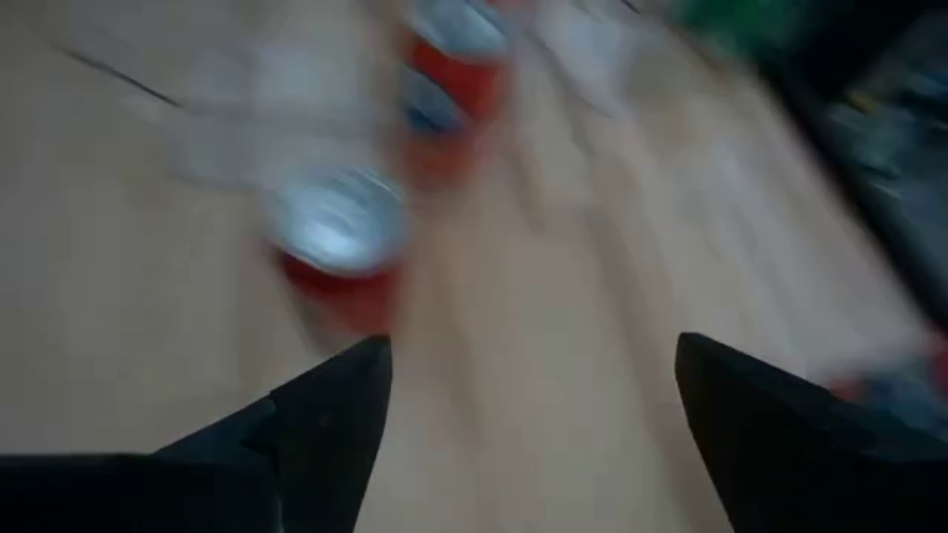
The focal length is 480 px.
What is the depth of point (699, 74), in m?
0.496
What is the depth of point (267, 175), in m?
0.355
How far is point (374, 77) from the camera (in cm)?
41.9
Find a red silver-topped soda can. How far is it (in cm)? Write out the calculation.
Position in the image: (336, 213)
Edges: (337, 169), (337, 319)
Size in pixels = 319 - 169 = 150 px
Real size ~ 6.8 cm
Distance from the camera = focal length * real size / size in pixels = 480 * 6.8 / 150 = 21.8 cm
